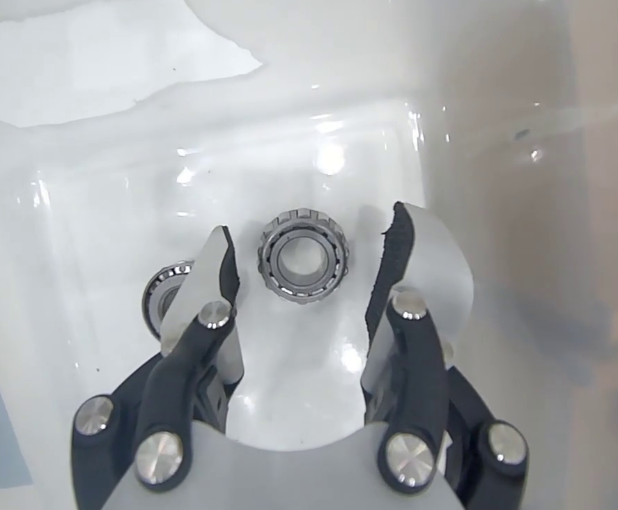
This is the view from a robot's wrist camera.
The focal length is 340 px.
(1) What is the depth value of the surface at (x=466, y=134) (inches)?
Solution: 5.0 inches.
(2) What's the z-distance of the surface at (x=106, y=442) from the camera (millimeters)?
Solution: 65 millimeters.
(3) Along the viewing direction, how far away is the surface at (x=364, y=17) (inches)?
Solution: 4.8 inches.
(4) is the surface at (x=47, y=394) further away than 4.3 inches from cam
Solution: Yes.
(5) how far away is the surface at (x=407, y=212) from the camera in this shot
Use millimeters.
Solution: 108 millimeters.
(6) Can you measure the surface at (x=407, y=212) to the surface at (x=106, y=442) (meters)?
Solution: 0.097 meters.
